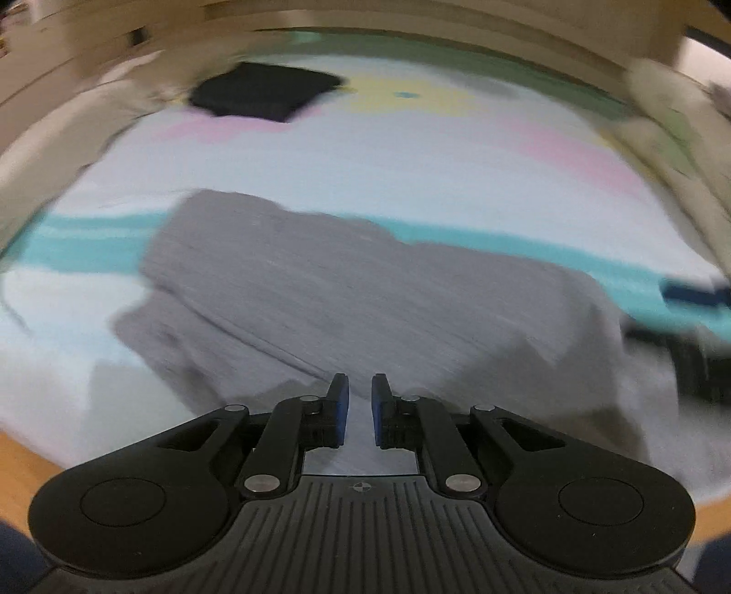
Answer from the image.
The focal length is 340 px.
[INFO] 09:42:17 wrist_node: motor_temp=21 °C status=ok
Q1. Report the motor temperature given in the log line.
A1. 21 °C

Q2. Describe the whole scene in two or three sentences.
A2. A grey piece of fabric lies loosely folded across a white covering with a teal band and blurry pink and yellow shapes. A small black object sits further back on the covering, and cream-coloured material runs along both sides. The black fingers of a gripper fill the bottom of the view.

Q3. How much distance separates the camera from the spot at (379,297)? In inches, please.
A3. I'd say 9.4 inches.

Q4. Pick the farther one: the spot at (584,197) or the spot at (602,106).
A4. The spot at (602,106) sits farther back.

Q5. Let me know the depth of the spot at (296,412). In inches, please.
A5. 3.6 inches, roughly.

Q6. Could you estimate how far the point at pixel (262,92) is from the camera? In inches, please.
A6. Close to 19.8 inches.

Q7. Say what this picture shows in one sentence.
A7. A black two-fingered gripper is in front of a rumpled grey cloth lying on a white surface with a teal stripe and pink and yellow patches.

